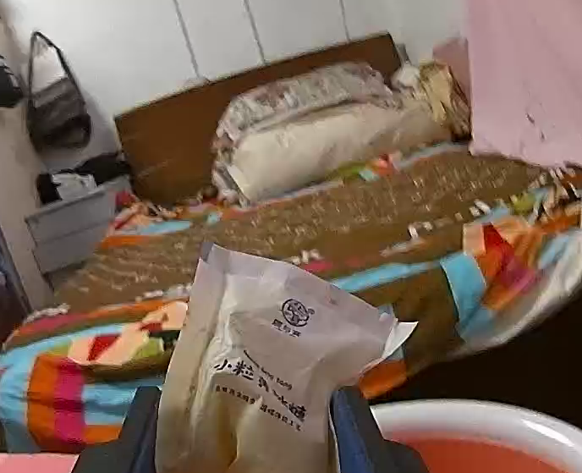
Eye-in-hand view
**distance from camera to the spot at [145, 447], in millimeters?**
About 91 millimeters

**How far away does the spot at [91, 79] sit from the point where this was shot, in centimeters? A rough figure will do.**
About 248 centimeters

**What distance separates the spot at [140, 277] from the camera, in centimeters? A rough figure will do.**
About 130 centimeters

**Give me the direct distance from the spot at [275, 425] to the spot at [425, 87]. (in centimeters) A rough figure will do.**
About 210 centimeters

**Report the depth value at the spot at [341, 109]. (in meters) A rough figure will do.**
About 2.00 meters

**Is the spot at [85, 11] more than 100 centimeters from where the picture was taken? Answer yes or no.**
Yes

